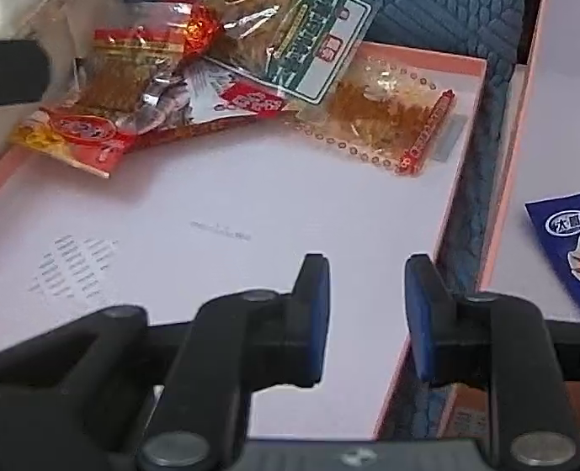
Which of the surface at (267,342) and the surface at (87,232) is the camera farther from? The surface at (87,232).
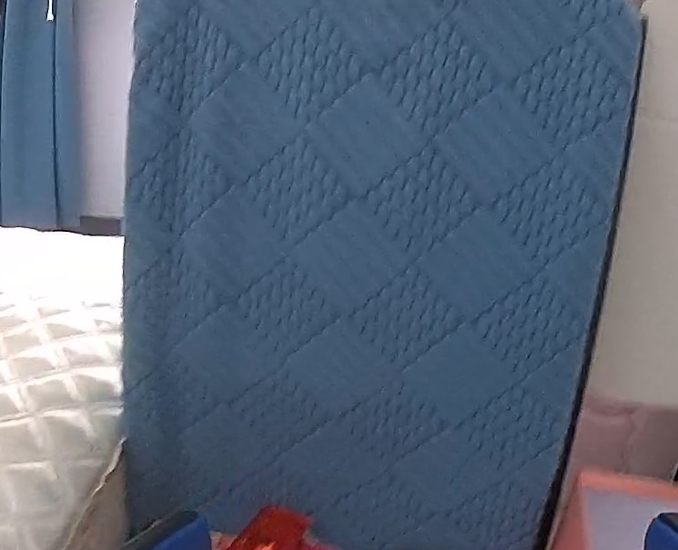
Which of the surface at (15,265) and the surface at (548,109) is the camera farther from? The surface at (15,265).
